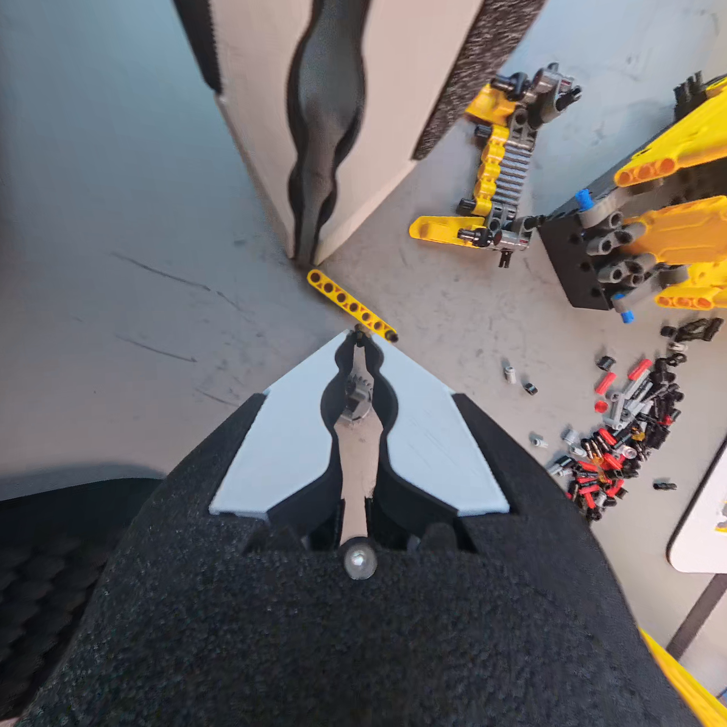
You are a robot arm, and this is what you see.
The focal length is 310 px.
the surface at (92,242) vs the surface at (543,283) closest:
The surface at (92,242)
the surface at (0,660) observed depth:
15.7 centimetres
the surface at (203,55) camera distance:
8.0 centimetres
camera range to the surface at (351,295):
16.2 centimetres
